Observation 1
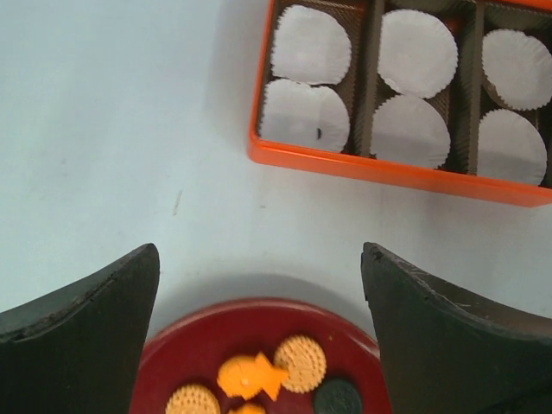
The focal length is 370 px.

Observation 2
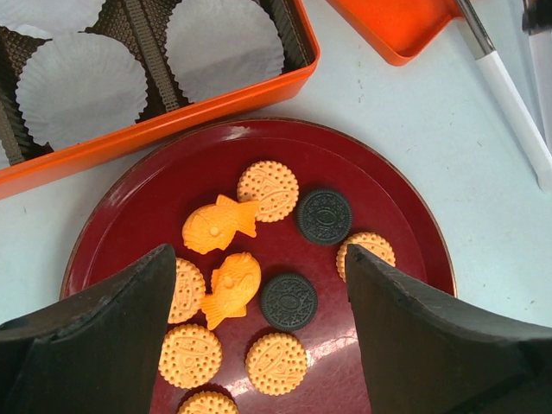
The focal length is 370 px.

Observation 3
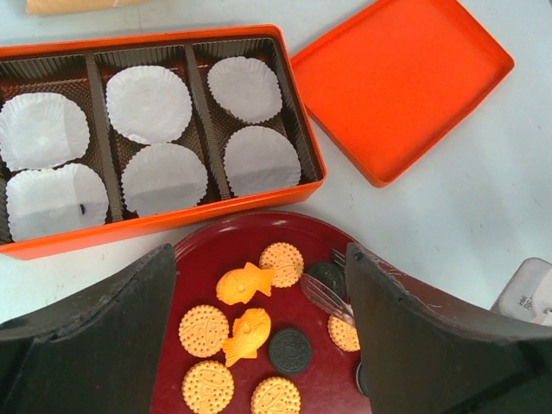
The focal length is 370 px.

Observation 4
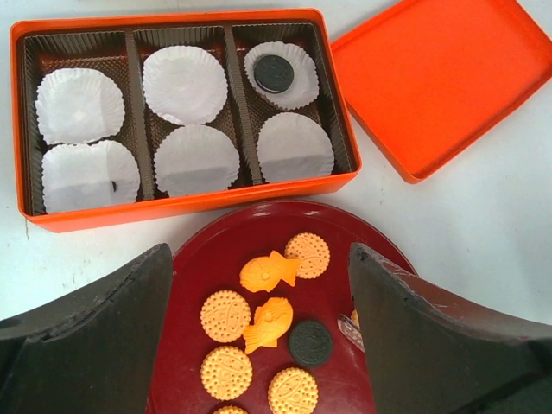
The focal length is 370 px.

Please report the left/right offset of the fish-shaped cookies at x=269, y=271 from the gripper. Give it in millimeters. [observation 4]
right by 7 millimetres
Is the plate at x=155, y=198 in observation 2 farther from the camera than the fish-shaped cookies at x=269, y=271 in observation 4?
nope
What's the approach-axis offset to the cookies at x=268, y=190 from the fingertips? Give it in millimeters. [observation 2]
113 millimetres
